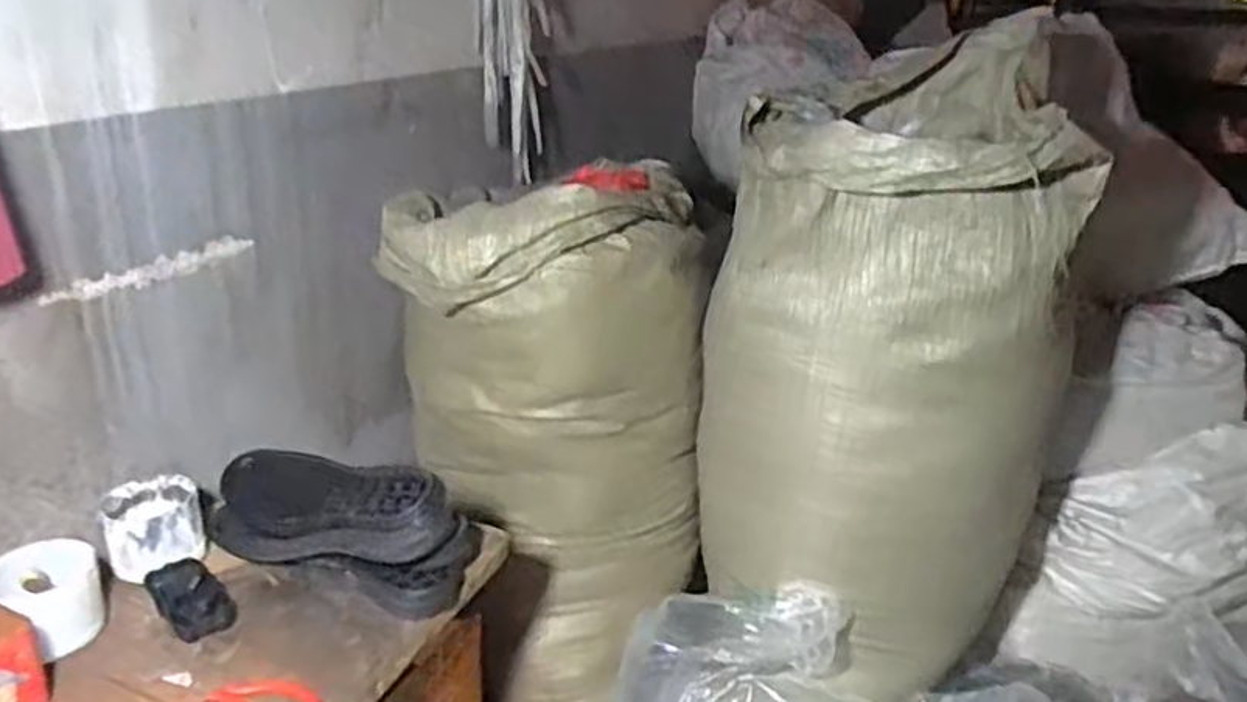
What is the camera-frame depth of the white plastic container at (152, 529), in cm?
91.5
